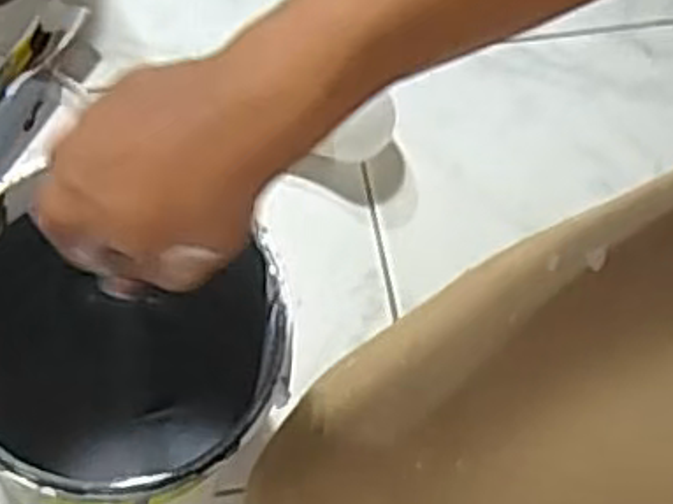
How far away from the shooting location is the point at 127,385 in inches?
25.89

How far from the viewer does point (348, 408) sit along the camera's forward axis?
1.810ft

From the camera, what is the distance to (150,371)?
662 mm

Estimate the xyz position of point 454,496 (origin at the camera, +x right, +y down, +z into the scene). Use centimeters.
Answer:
(5.4, 11.5, 50.8)

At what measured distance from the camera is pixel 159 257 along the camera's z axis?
435 mm

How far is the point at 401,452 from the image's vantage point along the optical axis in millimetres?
520

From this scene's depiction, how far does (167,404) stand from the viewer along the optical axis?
666 mm

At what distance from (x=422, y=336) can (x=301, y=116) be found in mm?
182

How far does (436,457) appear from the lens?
51.2cm

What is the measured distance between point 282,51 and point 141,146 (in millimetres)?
67

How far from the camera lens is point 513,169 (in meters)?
0.811

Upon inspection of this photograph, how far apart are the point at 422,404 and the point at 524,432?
0.052 metres

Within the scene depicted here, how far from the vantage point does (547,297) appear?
50.6 centimetres

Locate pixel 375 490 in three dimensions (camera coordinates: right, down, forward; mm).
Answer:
(18, 118, 526)

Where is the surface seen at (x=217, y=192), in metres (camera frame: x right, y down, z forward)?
(-0.046, -0.023, 0.410)
